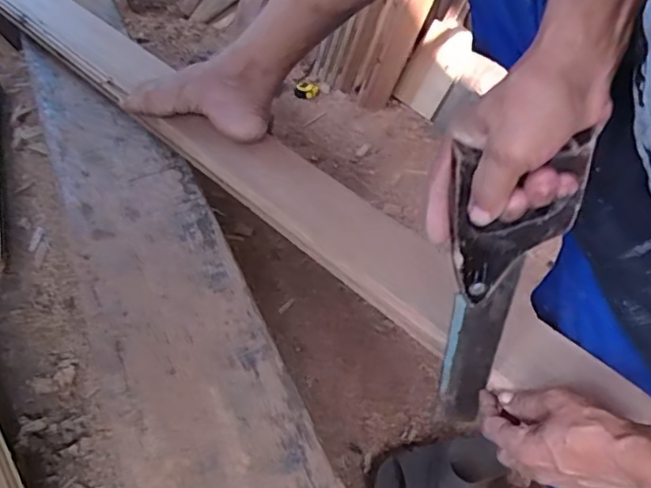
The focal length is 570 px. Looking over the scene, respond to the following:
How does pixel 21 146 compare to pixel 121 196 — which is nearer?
pixel 121 196

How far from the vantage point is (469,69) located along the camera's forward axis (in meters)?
1.74

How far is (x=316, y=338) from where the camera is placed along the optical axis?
4.328ft

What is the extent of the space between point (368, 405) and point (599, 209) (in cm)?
86.5

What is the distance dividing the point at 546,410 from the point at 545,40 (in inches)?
12.87

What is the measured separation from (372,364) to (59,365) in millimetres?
711

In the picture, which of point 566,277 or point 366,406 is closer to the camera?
point 566,277

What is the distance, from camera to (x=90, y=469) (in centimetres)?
65.1

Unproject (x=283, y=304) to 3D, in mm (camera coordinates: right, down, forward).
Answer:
(-99, 144, 1360)

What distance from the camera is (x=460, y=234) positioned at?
1.381 ft

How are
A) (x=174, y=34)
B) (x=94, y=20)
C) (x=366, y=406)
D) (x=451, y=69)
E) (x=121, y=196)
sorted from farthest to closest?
(x=174, y=34), (x=451, y=69), (x=366, y=406), (x=94, y=20), (x=121, y=196)

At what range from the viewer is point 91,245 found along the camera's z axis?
0.69 metres

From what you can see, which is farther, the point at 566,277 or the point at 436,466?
the point at 436,466

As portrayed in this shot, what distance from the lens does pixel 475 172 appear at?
37.8cm

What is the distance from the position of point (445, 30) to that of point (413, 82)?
0.20 metres

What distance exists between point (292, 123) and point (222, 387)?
141.1 centimetres

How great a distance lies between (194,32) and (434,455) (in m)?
1.74

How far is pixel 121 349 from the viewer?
0.59m

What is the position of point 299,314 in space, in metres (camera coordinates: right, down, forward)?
(-0.061, 0.166, 1.351)

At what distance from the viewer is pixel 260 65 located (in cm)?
71.6

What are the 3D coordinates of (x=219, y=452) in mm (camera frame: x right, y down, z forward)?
(-96, 189, 520)

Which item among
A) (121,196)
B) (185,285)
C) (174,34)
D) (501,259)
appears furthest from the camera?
(174,34)

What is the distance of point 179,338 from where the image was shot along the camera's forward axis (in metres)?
0.60
